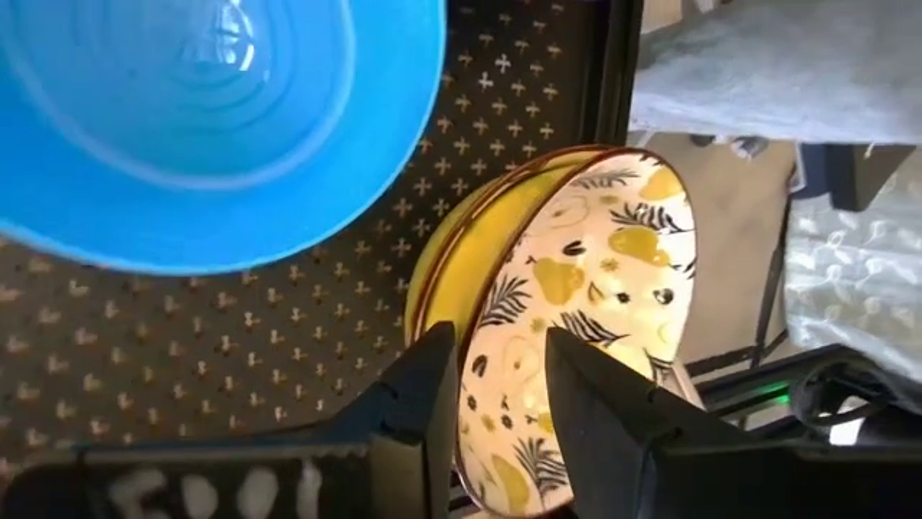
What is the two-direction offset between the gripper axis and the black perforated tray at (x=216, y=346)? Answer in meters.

left: 0.098 meters / down: 0.028 meters

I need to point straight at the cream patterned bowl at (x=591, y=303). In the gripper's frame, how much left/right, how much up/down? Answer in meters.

right: 0.040 meters / down: 0.023 meters

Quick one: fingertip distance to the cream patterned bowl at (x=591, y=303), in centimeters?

8.8 centimeters

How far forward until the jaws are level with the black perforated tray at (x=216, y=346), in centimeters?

4.7 centimeters

